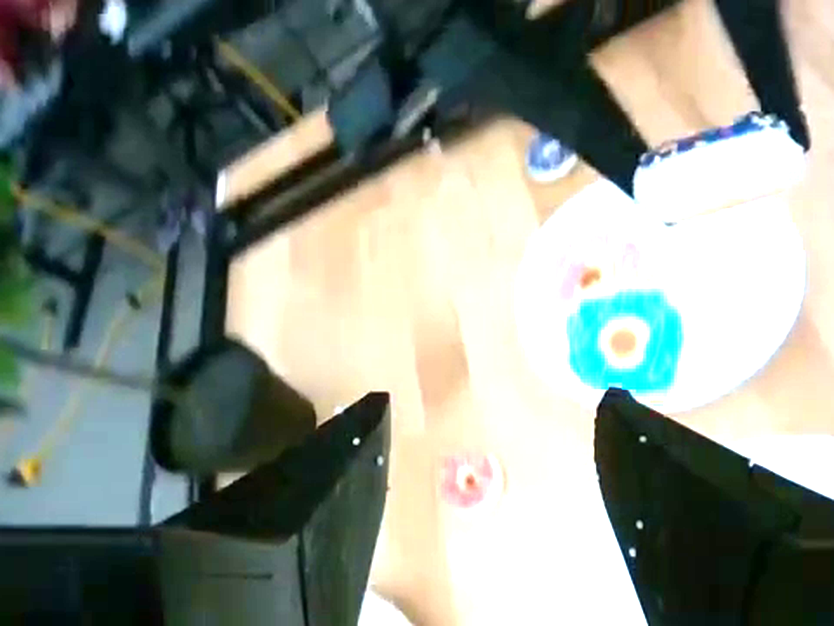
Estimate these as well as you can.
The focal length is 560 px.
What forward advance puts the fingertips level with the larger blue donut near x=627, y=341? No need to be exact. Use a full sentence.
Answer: Moving straight along its axis, the tool tip reaches the level of the larger blue donut near x=627, y=341 after 243 millimetres.
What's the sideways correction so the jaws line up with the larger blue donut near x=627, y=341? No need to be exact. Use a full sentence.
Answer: For the fingers to line up with the larger blue donut near x=627, y=341, the hand should shift 107 millimetres right.
